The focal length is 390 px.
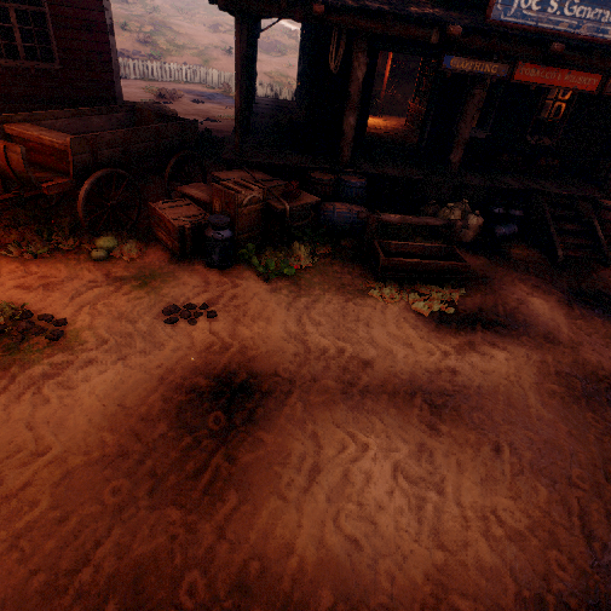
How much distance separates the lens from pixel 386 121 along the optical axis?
14.2 metres

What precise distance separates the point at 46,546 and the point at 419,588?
266 centimetres

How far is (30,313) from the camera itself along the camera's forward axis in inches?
188

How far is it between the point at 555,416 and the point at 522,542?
1.72 metres

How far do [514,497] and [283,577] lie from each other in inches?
84.5

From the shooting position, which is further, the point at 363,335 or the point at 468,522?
the point at 363,335

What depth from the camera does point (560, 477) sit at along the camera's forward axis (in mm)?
3677

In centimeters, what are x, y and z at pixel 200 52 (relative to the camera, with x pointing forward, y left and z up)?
(2703, 732, 1771)

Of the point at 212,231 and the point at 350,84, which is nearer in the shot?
the point at 212,231

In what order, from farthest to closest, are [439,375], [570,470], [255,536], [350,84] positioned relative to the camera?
[350,84] → [439,375] → [570,470] → [255,536]

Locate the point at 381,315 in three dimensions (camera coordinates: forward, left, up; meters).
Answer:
(5.60, -1.12, -0.14)

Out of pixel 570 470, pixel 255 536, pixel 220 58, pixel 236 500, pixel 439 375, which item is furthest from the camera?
pixel 220 58

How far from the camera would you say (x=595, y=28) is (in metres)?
6.85

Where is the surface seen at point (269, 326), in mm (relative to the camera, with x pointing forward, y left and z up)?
(5108, 468, -265)

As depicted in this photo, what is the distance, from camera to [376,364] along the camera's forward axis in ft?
15.5

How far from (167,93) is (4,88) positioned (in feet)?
33.6

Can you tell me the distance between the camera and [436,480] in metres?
3.51

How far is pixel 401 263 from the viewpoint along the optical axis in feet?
19.9

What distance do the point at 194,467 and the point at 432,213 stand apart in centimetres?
704

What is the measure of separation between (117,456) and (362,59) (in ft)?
24.3

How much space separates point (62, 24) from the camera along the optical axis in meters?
9.23

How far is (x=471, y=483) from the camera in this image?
138 inches

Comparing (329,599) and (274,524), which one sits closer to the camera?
(329,599)
